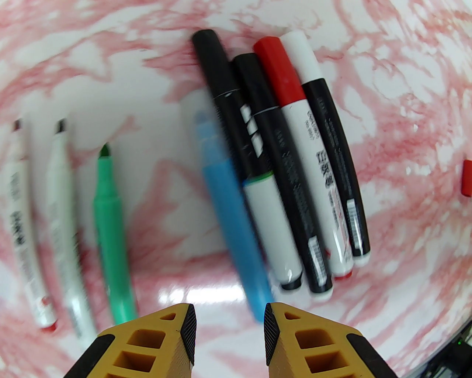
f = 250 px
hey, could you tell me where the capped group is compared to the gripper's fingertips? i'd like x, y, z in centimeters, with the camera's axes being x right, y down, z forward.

[3.8, -5.7, 2.7]

